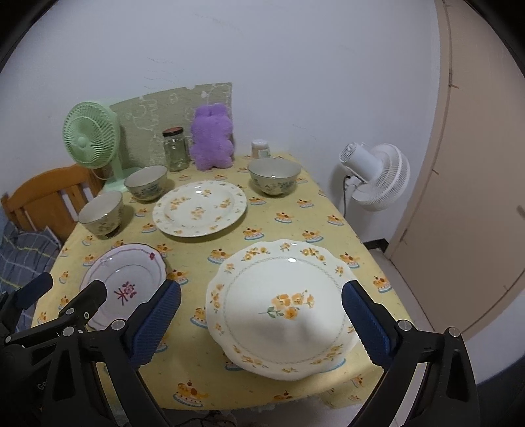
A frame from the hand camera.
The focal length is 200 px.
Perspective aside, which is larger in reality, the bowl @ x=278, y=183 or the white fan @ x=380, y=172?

the white fan

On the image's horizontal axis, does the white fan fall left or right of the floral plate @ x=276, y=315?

right

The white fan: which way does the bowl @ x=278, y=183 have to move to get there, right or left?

right

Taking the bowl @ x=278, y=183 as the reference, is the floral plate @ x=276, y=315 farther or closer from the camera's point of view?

closer

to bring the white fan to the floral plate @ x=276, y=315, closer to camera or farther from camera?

closer

